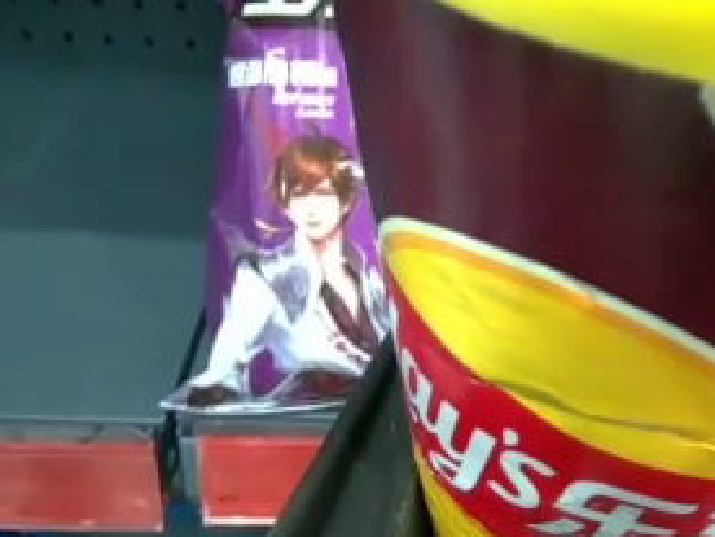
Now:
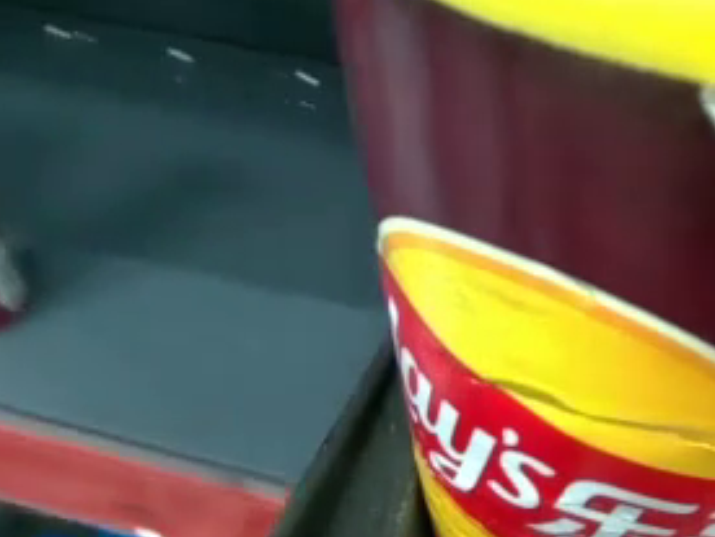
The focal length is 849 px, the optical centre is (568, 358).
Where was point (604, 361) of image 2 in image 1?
moved
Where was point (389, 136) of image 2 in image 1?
on the gripper
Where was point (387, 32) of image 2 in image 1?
on the gripper
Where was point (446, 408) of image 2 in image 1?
on the gripper
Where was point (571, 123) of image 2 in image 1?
on the gripper
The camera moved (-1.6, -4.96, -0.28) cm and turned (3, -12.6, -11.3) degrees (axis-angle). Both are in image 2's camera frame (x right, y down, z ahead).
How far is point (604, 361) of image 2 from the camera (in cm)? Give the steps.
In image 1: it moved, so can't triangulate
Estimated depth ≈ 6.0 cm
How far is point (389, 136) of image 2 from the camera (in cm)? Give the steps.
In image 1: it moves with the camera, so can't triangulate
Estimated depth ≈ 5.8 cm
